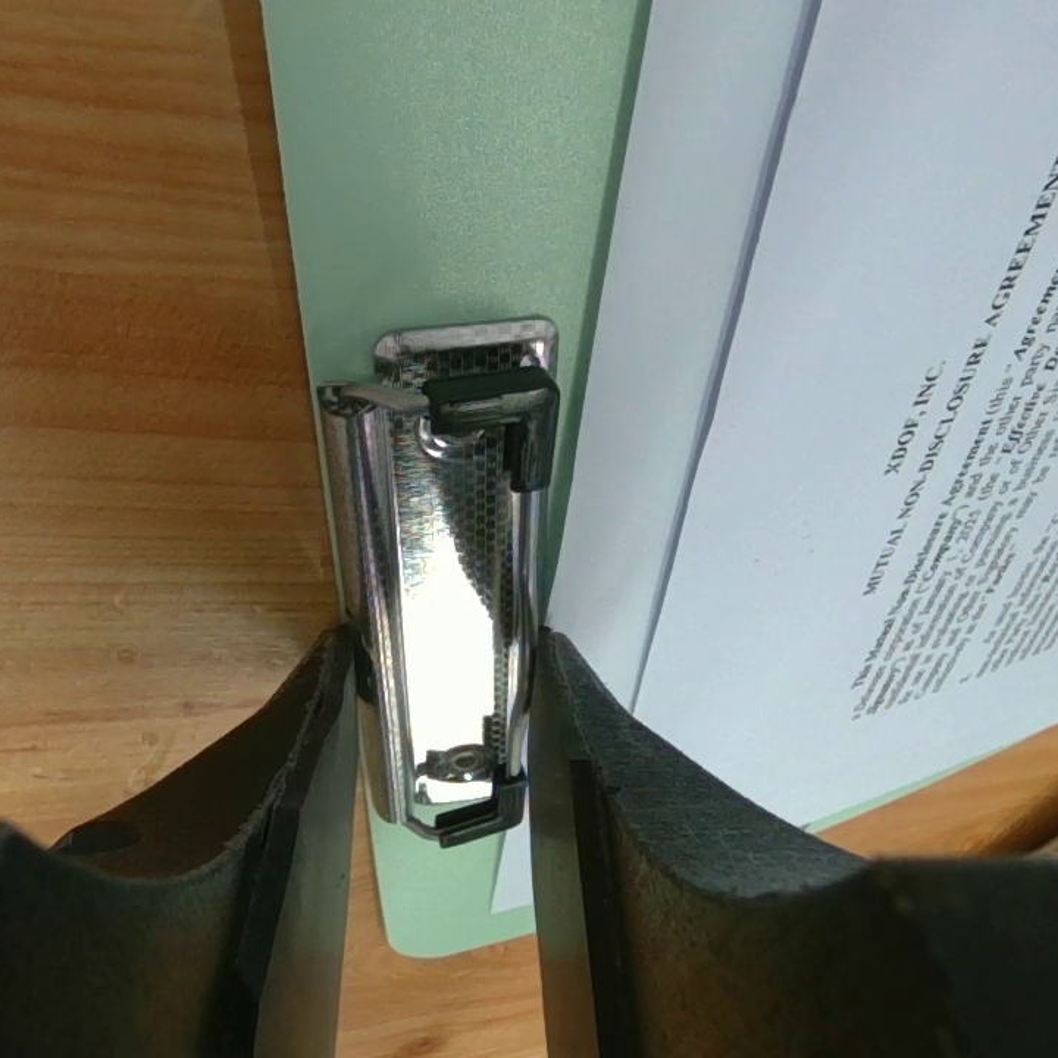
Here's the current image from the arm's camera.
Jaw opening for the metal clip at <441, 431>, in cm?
About 2.9 cm, judging by the image.
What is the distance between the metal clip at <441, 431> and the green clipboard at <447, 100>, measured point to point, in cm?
Best guess: 3.8 cm.
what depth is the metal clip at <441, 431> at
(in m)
Roughly 0.120 m from the viewpoint.
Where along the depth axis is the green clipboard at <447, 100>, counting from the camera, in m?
Its depth is about 0.104 m.
